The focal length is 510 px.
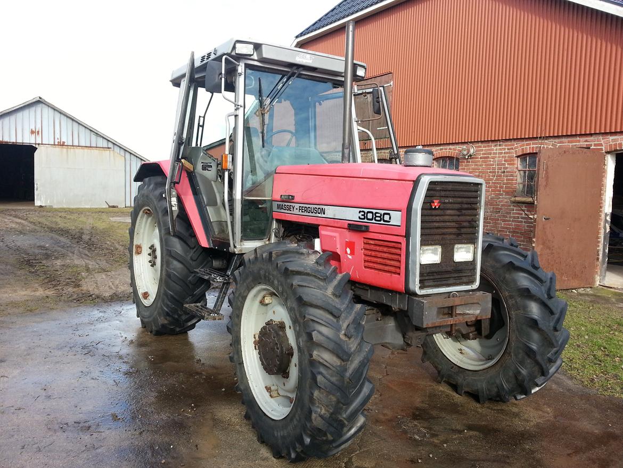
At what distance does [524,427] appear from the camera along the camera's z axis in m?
3.46

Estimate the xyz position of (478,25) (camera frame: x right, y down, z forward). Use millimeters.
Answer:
(3353, -4174, 10281)

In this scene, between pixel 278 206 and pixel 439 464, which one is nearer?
pixel 439 464

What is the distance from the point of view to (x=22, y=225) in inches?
511

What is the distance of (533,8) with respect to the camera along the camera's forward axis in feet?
30.6

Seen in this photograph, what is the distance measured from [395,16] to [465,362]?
10.2 meters

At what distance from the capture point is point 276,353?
309 cm

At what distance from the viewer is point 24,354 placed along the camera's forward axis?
454 centimetres

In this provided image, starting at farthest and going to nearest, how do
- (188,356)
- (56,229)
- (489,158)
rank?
(56,229) → (489,158) → (188,356)

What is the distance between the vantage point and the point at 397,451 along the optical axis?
308cm

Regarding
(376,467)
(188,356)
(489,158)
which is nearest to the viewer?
(376,467)

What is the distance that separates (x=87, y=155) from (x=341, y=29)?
12.6 metres

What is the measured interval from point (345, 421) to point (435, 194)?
54.0 inches

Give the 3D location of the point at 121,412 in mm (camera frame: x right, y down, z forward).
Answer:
(-1302, 1221, 3521)

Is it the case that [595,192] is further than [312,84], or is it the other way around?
[595,192]

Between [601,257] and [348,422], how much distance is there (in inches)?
296

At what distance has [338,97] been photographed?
4.38 meters

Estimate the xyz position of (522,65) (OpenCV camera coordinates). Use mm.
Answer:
(3925, -3133, 9547)

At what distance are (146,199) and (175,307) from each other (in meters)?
1.25

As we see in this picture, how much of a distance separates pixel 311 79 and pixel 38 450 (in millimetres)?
3257

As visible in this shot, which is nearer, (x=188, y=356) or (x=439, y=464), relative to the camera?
(x=439, y=464)

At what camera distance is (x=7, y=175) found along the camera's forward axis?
88.1 ft

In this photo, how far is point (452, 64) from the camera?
35.7ft
